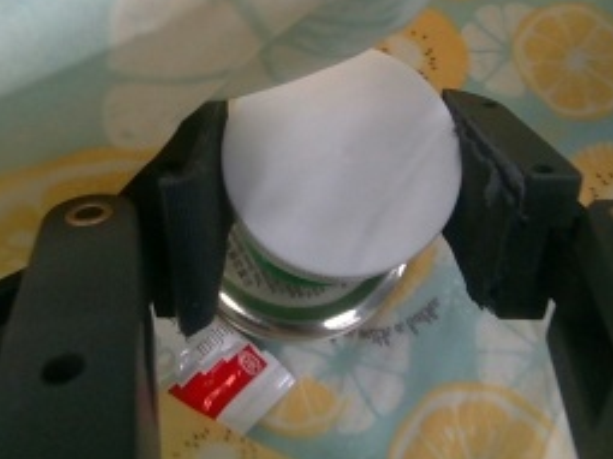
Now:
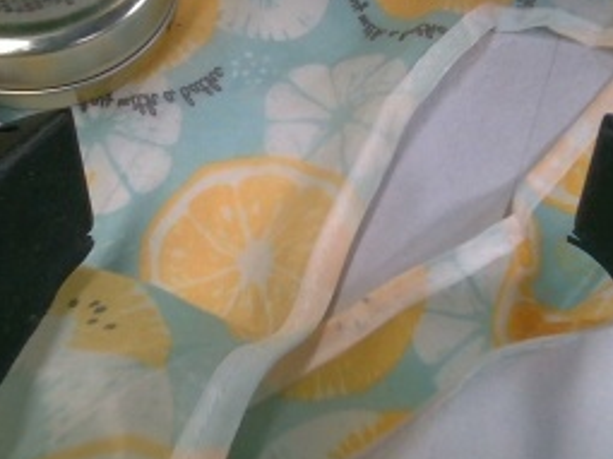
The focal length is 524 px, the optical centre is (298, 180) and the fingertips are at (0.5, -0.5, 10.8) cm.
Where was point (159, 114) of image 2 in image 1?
[392, 343]
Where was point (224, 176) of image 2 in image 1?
[446, 399]
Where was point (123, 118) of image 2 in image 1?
[366, 350]
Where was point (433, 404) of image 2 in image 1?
out of view
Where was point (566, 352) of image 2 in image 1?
out of view
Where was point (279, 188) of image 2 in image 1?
[491, 414]
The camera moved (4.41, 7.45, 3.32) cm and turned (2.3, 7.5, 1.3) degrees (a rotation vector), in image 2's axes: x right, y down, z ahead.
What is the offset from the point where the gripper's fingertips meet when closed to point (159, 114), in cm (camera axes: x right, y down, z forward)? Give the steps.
In image 1: (392, 343)
Lens distortion: small
Corrected for the turn = (392, 343) rotated by (-2.3, -7.5, -1.3) degrees = (327, 362)
Parallax in y = 362 - 114 = 248 px
Pixels from centre = 362 - 180 = 182 px
Depth = (focal length * move down - pixels from centre * move ahead) / parallax = (524 * 7.45 - 182 * 3.32) / 248 = (3903.8 - 604.24) / 248 = 3299.56 / 248 = 13.3 cm
Right of the camera = (x - centre x) * depth / focal length = (159 - 298) * 13.3 / 524 = -3.5 cm
Down from the camera = (y - centre y) * depth / focal length = (114 - 180) * 13.3 / 524 = -1.7 cm
From the fingertips = (right, down, depth) - fingertips = (-3.5, -1.7, 13.3) - (0.5, -0.5, 10.8) = (-4.0, -1.2, 2.5) cm
Between the fingers? no
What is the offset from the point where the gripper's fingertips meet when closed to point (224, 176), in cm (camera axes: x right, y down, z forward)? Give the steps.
In image 1: (446, 399)
Lens distortion: small
Corrected for the turn = (446, 399) rotated by (-2.3, -7.5, -1.3) degrees = (381, 415)
Parallax in y = 415 - 176 = 239 px
Pixels from centre = 415 - 180 = 235 px
Depth = (focal length * move down - pixels from centre * move ahead) / parallax = (524 * 7.45 - 235 * 3.32) / 239 = (3903.8 - 780.2) / 239 = 3123.6 / 239 = 13.1 cm
Right of the camera = (x - centre x) * depth / focal length = (224 - 298) * 13.1 / 524 = -1.8 cm
Down from the camera = (y - centre y) * depth / focal length = (176 - 180) * 13.1 / 524 = -0.1 cm
From the fingertips = (right, down, depth) - fingertips = (-1.8, -0.1, 13.1) - (0.5, -0.5, 10.8) = (-2.3, 0.4, 2.3) cm
Between the fingers? no
